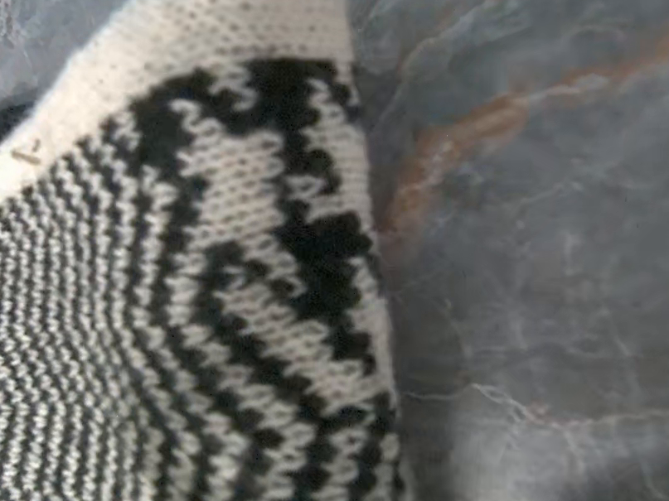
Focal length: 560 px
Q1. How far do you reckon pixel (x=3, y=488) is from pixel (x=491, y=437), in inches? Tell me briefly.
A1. The distance separating pixel (x=3, y=488) and pixel (x=491, y=437) is roughly 5.2 in.

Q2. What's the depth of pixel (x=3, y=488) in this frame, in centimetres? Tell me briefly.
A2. The camera is separated from pixel (x=3, y=488) by 14.7 cm.

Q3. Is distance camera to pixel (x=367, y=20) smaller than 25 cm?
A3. Yes.

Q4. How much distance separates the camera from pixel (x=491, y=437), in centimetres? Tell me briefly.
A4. The distance from the camera to pixel (x=491, y=437) is 10.8 cm.

